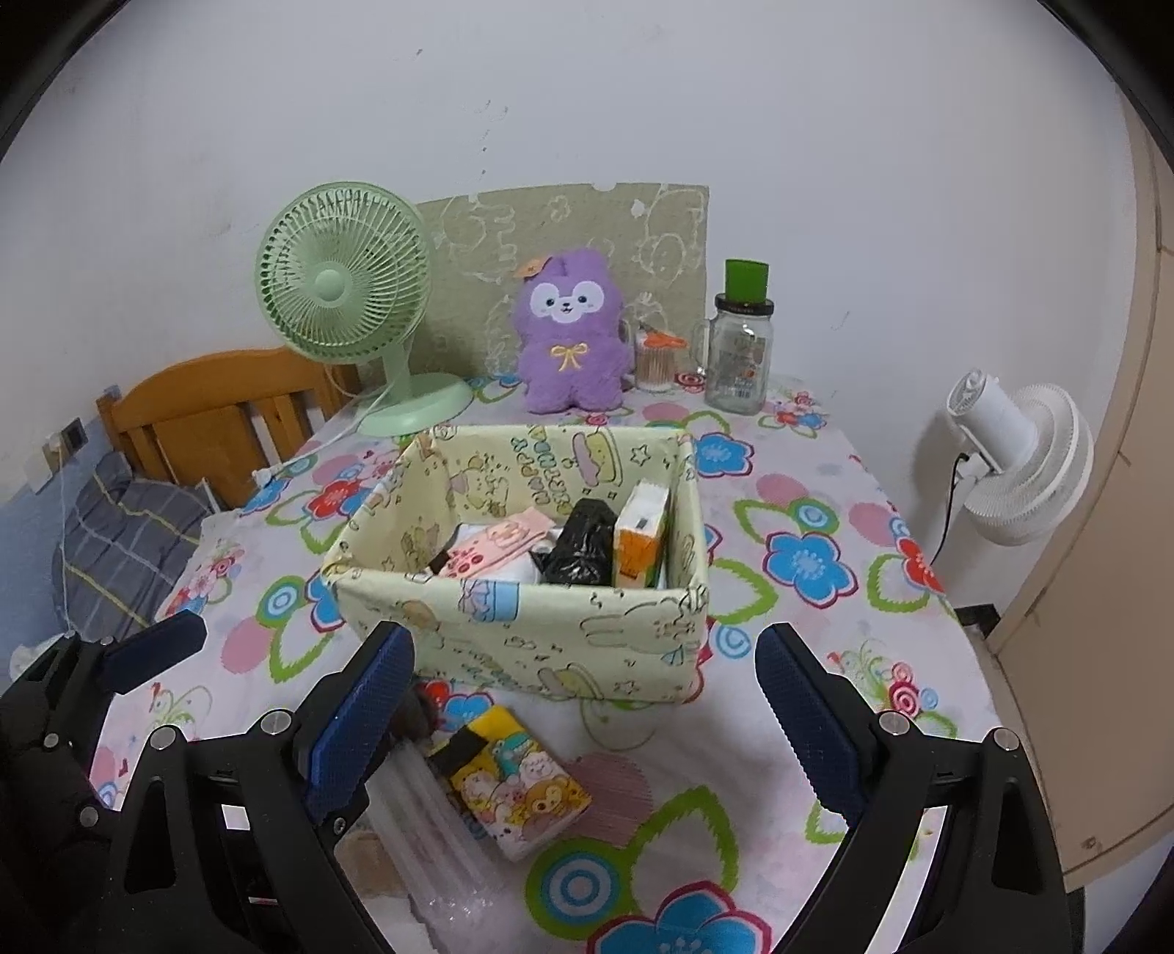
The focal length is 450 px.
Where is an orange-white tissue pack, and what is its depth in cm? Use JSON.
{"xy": [639, 536], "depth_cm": 24.5}
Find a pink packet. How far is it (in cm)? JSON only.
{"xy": [492, 551], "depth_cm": 29.7}
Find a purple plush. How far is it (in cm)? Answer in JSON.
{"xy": [573, 331], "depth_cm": 50.9}
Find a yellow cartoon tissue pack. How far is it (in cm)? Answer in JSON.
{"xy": [518, 789], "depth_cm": 18.5}
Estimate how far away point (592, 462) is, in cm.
31.8
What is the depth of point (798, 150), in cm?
42.3
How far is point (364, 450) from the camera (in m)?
0.51
